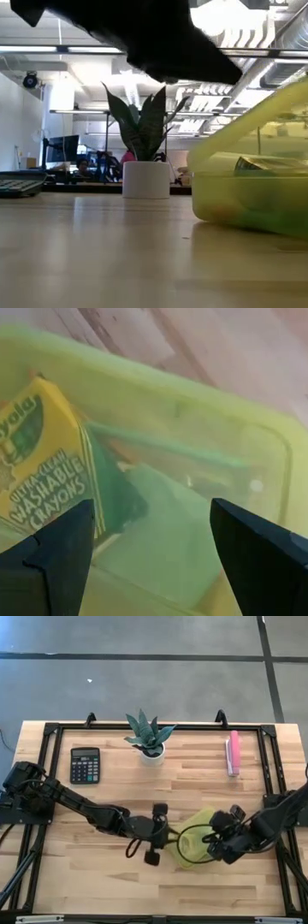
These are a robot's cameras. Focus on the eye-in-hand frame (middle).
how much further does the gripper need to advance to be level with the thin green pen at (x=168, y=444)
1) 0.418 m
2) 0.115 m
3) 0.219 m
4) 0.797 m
2
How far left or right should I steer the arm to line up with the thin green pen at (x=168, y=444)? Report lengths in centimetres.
right: 2.0 cm
